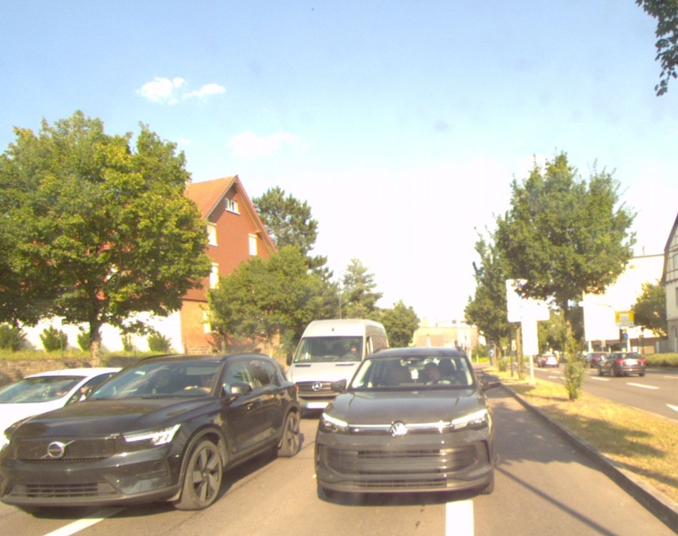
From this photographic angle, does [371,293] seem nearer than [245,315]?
No

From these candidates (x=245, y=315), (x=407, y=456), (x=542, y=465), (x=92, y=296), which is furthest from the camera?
(x=245, y=315)

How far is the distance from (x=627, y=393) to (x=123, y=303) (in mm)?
16357

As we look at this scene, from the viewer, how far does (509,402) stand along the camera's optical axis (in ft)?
49.2

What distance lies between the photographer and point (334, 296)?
43.5 meters

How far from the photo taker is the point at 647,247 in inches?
2832

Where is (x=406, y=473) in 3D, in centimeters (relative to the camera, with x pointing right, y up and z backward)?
(61, -185, -442)

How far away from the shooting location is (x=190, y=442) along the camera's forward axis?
534cm

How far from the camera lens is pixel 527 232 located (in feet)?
38.1

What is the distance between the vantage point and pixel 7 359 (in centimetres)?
2326

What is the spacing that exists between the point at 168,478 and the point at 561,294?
378 inches

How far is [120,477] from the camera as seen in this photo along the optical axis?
191 inches

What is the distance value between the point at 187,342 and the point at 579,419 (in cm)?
2891

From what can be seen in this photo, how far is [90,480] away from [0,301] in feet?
41.3

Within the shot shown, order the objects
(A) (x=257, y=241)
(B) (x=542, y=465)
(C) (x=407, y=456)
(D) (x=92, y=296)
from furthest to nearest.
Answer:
(A) (x=257, y=241), (D) (x=92, y=296), (B) (x=542, y=465), (C) (x=407, y=456)

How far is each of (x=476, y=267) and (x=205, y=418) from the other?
19.7 metres

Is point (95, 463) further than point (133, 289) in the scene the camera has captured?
No

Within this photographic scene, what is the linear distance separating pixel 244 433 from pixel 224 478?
63 cm

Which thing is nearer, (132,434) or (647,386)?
(132,434)

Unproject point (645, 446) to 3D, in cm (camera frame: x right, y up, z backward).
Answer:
(461, -263, -667)

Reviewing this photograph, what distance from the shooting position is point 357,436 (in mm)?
4644

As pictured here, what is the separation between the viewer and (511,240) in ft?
38.9

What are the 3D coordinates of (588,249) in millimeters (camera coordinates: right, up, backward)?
(5644, 495, -10896)
